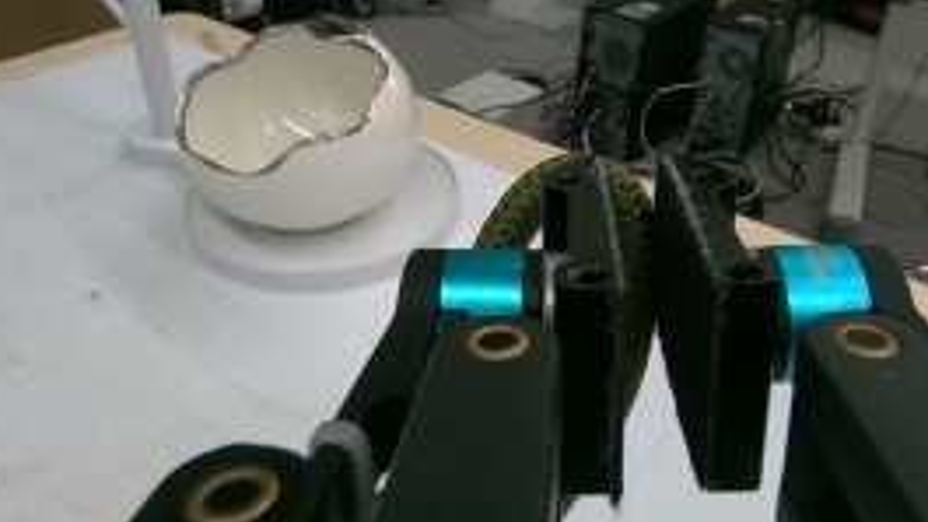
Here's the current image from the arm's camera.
Hey, how wide's the bowl at x=320, y=169?
1. 4.6 cm
2. 21.4 cm
3. 7.7 cm
4. 12.8 cm
Answer:
4
